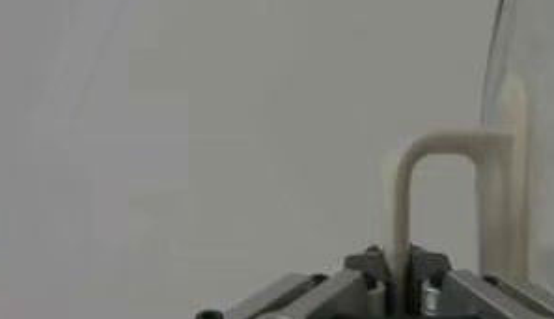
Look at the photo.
### how far away is the spot at pixel column 101, row 278 from the spot at pixel column 53, row 152
Give it in cm. Round it. Reply in plain English.
From the spot at pixel column 53, row 152 to the spot at pixel column 101, row 278 it is 13 cm.

### At what distance from the camera does the spot at pixel column 110, row 10 appear? Give it in cm. Round it. Reply in plain English.
By my estimate, the spot at pixel column 110, row 10 is 62 cm from the camera.

### How long would a straight line from the spot at pixel column 107, row 96 to the spot at pixel column 228, row 293 be? Give it in cm. Round it. Reply in plain English.
The estimated distance from the spot at pixel column 228, row 293 to the spot at pixel column 107, row 96 is 22 cm.

